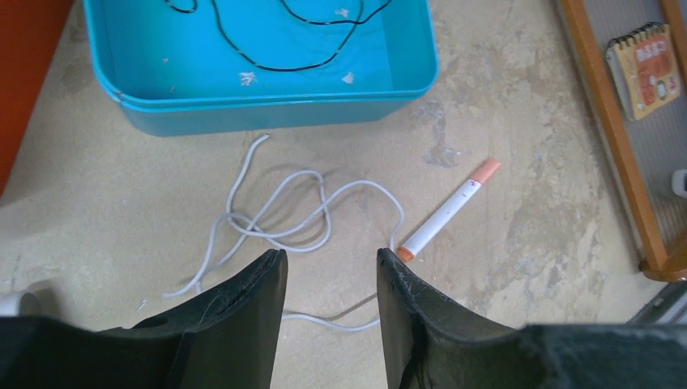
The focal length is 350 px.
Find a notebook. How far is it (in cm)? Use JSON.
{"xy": [640, 56], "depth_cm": 35.6}
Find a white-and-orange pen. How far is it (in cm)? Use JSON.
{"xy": [423, 235], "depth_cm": 26.5}
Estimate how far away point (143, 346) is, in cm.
4.4
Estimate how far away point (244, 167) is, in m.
0.222
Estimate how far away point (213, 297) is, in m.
0.090
